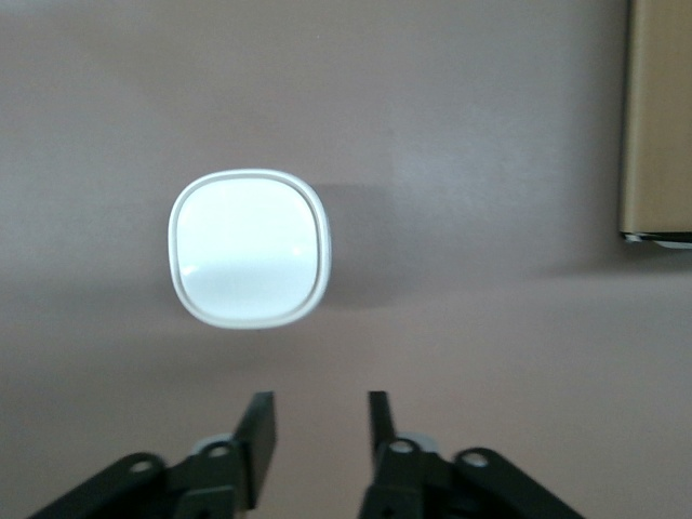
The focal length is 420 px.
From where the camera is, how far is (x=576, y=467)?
0.484 metres

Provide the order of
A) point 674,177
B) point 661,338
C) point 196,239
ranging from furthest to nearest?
point 661,338
point 674,177
point 196,239

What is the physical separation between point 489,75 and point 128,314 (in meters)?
0.476

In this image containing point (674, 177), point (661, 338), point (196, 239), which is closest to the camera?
point (196, 239)

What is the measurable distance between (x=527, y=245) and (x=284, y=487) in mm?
394

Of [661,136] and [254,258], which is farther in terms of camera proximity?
[661,136]

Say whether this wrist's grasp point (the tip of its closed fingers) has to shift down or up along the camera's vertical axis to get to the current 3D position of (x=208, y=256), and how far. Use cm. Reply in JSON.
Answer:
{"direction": "up", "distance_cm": 5.6}

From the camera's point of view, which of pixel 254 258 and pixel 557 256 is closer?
pixel 254 258

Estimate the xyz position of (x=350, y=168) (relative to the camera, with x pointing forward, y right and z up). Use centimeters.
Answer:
(45.0, 0.0, 9.9)

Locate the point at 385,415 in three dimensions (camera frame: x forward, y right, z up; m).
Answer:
(0.129, 0.011, -0.048)

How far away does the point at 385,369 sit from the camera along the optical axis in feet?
1.553

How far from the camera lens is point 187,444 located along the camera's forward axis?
18.96 inches

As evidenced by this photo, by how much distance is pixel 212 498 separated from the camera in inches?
3.24

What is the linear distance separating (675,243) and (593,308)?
4.08 inches

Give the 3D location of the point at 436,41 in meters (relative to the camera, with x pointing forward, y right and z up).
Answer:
(0.436, 0.090, 0.230)

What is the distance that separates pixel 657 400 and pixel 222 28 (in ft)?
2.094

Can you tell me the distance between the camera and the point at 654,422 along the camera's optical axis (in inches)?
18.84

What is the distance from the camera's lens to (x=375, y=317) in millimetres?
467

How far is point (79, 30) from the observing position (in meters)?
0.437

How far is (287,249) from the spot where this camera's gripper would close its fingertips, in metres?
0.187

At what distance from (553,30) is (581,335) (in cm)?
33.2

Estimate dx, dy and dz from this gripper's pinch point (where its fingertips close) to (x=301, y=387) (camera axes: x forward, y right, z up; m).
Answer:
(0.321, -0.047, -0.093)

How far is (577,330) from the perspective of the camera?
46.7 cm

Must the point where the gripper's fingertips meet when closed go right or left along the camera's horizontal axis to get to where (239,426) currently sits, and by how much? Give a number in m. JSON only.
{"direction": "left", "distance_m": 0.024}

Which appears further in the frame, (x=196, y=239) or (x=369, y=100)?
(x=369, y=100)

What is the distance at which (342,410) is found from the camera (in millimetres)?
478

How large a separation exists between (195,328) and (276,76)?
0.291m
